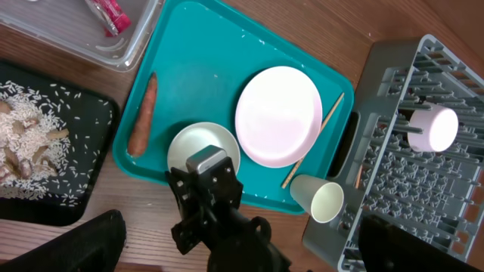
Is the robot's tool lined up with the teal tray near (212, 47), allowing 4cm of error? No.
Compute the depth of the teal tray in camera coordinates. Give it in centimetres. Reply in plain English. The depth is 39.9cm.
